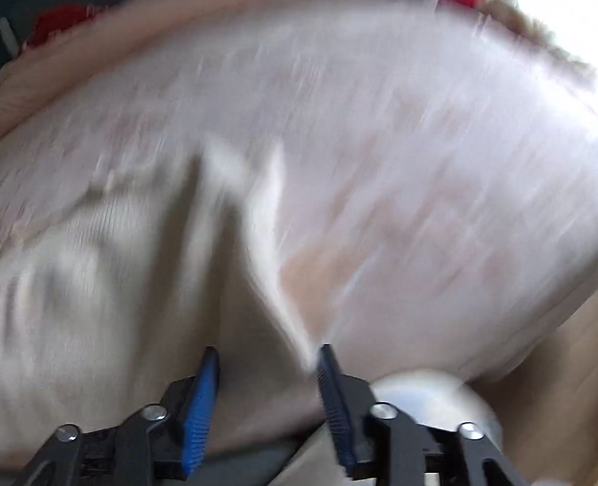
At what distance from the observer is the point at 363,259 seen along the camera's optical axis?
0.757 ft

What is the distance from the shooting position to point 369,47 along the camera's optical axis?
49.0cm

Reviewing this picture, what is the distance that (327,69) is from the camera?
1.400ft

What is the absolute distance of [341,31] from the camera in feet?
1.847

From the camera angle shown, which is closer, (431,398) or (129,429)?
(129,429)

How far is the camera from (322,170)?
290mm

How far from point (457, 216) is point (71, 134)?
62.3 centimetres

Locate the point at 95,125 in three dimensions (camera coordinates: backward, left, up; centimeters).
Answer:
(-42.1, 35.1, 22.5)

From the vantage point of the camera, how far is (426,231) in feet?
0.795

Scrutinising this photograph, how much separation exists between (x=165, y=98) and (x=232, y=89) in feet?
0.390

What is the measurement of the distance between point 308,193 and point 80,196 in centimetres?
27.6

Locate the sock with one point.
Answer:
(82, 294)

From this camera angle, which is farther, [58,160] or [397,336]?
[58,160]

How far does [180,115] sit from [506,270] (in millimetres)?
427

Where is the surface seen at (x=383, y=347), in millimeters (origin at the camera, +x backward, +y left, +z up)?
(-191, -59, -69)

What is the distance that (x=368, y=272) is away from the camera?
0.734 feet

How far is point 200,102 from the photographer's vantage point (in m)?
0.394

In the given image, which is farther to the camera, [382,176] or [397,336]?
[382,176]
